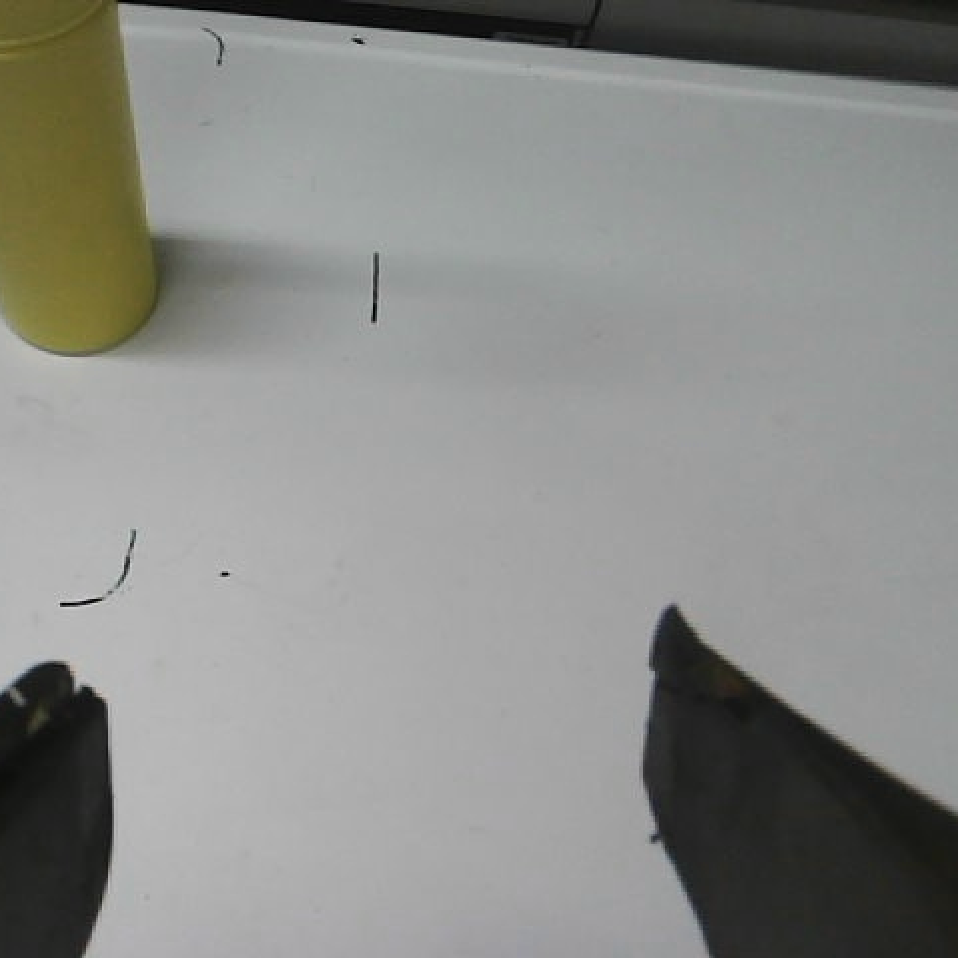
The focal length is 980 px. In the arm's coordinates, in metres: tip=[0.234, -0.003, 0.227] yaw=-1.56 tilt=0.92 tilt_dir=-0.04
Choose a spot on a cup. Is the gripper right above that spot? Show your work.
Cup: pixel (18, 78)
Spot straight below the gripper: (333, 938)
Gap right in the image: about -0.090 m
Gap up in the image: about 0.200 m
Image right, in the arm's axes = (cos(yaw), sin(yaw)) = (cos(-1.56), sin(-1.56)) = (0.011, -1.000)
Image up, in the arm's axes = (-sin(yaw), cos(yaw)) = (1.000, 0.011)
Move = gap right * image right + gap up * image up = -0.090 * (0.011, -1.000) + 0.200 * (1.000, 0.011) = (0.199, 0.092) m
Goal = tip + move = (0.234, -0.003) + (0.199, 0.092) = (0.433, 0.089) m
Length of the move = sqrt(0.199^2 + 0.092^2) = 0.219 m
Lined up (within 0.02 m)? 0.219 >= 0.02, so no
